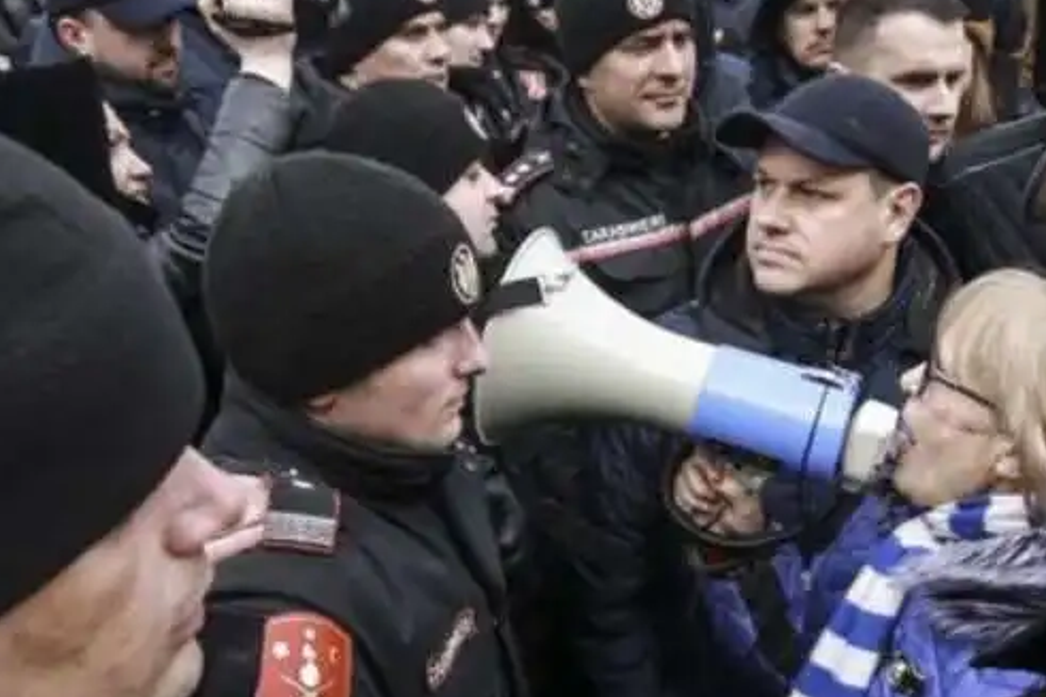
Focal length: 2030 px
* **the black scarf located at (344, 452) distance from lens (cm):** 205
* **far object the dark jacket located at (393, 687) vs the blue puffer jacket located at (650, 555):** blue puffer jacket
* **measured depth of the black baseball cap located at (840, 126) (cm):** 261
